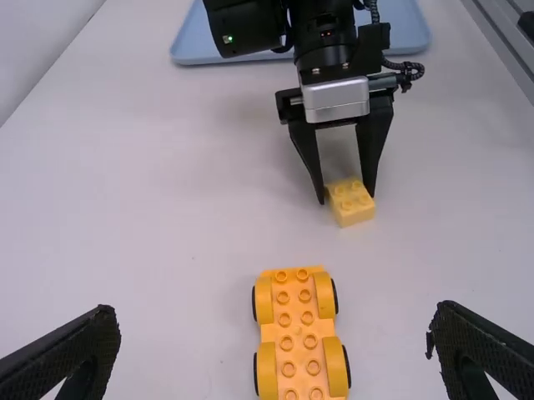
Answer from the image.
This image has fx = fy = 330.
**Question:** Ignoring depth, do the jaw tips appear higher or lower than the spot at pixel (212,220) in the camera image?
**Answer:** Lower

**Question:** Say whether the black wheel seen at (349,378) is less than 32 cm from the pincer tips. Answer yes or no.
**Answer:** Yes

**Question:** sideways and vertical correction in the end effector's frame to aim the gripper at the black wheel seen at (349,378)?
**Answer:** Right: 4.8 cm, down: 12.3 cm

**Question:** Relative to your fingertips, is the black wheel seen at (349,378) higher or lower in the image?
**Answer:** Lower

